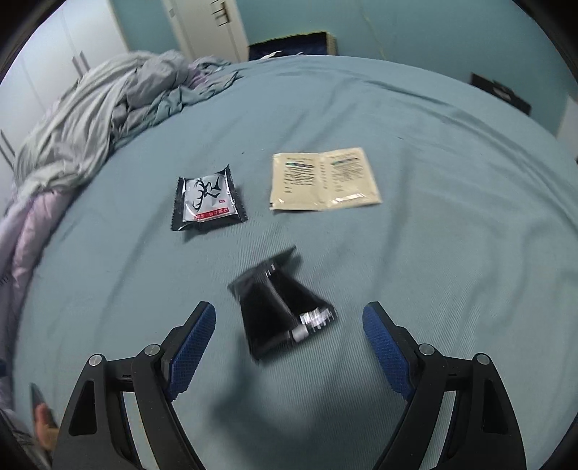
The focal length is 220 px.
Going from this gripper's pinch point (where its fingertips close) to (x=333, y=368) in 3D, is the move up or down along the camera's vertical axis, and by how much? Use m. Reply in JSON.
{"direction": "down", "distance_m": 0.041}

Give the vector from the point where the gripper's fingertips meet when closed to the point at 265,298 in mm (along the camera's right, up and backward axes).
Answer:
(-15, 5, 0)

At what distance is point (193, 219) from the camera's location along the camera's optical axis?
0.604 ft

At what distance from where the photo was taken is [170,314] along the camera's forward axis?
0.160m

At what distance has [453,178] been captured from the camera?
0.178 m

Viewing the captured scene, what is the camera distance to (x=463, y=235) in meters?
0.147

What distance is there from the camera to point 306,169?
211mm

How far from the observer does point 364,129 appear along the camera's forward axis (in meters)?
0.238

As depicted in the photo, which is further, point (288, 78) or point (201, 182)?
point (288, 78)

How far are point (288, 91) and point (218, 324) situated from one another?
394 millimetres

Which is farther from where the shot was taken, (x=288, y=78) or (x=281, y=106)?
(x=288, y=78)

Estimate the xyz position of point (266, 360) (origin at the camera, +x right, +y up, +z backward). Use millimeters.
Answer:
(-15, -76, -133)

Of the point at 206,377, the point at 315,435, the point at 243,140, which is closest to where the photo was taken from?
the point at 315,435

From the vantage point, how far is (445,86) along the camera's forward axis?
305mm

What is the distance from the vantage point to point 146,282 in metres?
0.180

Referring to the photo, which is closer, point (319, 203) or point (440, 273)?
point (440, 273)

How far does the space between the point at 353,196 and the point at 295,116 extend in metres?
0.176

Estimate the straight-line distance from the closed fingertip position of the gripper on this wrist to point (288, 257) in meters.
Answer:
0.043

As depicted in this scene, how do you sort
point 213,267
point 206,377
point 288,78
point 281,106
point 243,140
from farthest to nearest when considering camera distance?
point 288,78 → point 281,106 → point 243,140 → point 213,267 → point 206,377

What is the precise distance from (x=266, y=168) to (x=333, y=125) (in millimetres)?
110

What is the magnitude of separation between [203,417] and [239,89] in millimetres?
558

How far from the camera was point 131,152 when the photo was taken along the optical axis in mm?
360

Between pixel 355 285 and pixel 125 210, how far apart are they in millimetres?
303

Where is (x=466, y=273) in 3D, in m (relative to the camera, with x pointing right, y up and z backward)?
(0.137, -0.022, -0.131)

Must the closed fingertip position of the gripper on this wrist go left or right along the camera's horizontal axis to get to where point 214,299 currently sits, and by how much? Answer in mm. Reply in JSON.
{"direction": "left", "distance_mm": 59}

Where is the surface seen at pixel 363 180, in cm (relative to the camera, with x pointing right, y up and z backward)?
(6.7, 5.9, -19.0)

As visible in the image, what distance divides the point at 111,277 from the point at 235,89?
45.5cm
